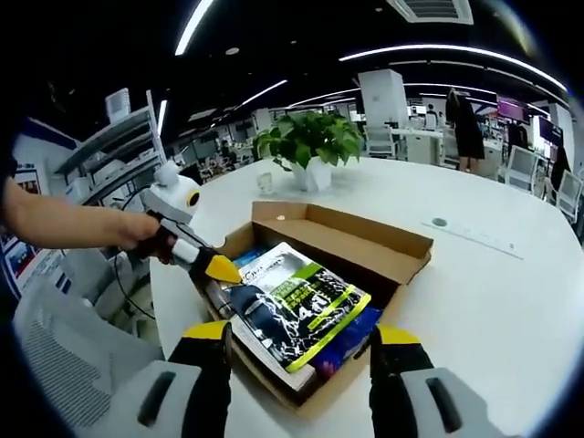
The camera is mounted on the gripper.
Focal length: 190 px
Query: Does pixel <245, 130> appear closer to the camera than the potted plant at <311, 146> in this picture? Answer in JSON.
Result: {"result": false}
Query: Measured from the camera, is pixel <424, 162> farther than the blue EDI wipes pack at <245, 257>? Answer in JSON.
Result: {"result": true}
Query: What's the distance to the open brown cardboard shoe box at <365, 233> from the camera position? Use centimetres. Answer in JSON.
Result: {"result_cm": 36.1}
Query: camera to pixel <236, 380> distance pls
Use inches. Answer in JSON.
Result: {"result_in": 7.4}
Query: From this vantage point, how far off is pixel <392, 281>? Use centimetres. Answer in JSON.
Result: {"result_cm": 17.8}
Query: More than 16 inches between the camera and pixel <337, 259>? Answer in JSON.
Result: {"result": false}
